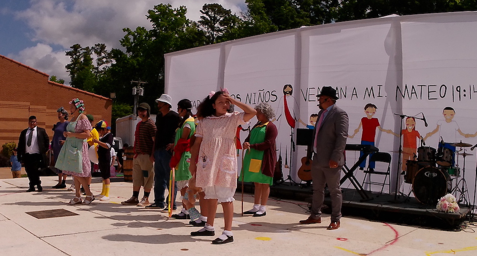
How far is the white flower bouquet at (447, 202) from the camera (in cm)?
595.1
